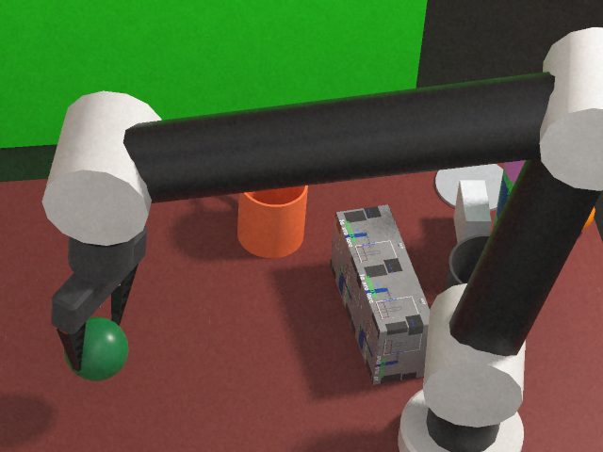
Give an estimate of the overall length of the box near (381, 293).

about 0.20m

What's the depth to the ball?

about 2.19m

